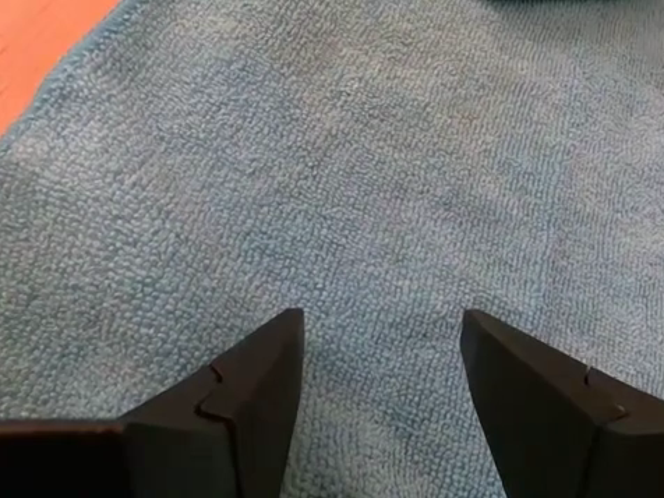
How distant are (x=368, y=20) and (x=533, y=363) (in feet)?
0.425

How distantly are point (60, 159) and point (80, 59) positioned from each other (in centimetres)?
3.1

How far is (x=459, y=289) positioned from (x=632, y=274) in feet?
0.225

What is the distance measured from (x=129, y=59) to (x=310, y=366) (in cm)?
9.6

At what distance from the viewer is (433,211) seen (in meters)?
0.135

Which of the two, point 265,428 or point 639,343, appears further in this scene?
point 639,343

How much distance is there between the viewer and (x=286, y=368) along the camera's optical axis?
0.084 metres

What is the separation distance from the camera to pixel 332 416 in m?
0.106

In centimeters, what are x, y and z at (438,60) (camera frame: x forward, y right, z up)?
(15.8, 3.8, 6.6)

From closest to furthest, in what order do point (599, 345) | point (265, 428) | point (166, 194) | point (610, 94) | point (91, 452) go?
point (91, 452) → point (265, 428) → point (166, 194) → point (599, 345) → point (610, 94)

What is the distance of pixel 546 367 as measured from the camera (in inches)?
2.87

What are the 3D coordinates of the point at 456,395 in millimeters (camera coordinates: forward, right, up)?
(117, 33, -39)

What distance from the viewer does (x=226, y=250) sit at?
0.373ft

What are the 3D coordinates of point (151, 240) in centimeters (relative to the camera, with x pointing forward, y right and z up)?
(10.9, -4.3, 0.2)

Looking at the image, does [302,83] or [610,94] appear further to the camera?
[610,94]

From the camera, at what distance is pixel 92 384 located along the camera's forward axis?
0.096m

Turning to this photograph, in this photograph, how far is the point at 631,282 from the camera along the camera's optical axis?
0.147 meters

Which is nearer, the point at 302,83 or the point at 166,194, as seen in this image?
the point at 166,194

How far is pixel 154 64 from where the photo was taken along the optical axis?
0.127 meters

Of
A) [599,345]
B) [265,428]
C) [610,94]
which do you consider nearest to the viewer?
[265,428]

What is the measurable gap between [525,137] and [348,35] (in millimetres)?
71

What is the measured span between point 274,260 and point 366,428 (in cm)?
4.7

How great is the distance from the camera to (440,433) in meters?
0.113
